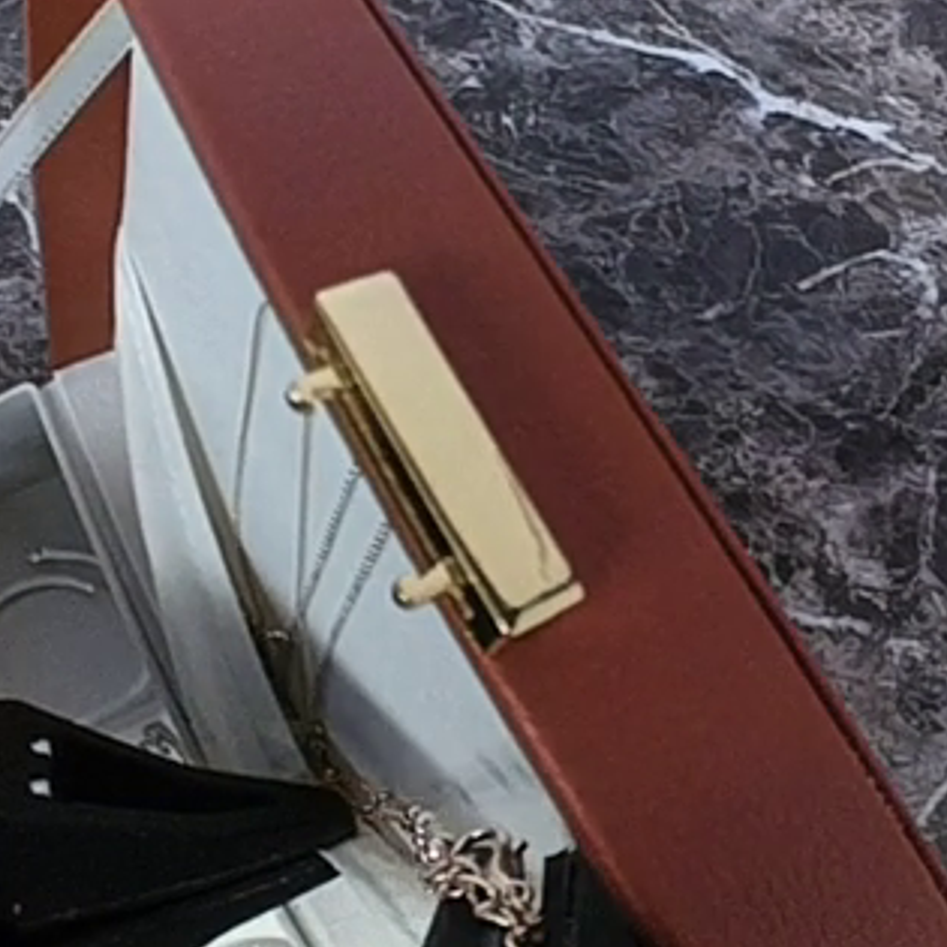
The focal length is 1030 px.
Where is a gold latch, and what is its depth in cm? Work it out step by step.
Location: (398, 401)
Edges: (316, 302), (515, 635)
Size in the image = sqrt((515 - 316)^2 + (635 - 302)^2) = 388 px
Real size ≈ 3.6 cm
Distance = focal length * real size / size in the image = 1030 * 3.6 / 388 = 9.6 cm
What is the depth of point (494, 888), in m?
0.081
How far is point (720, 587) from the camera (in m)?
0.098
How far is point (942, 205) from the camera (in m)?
0.375
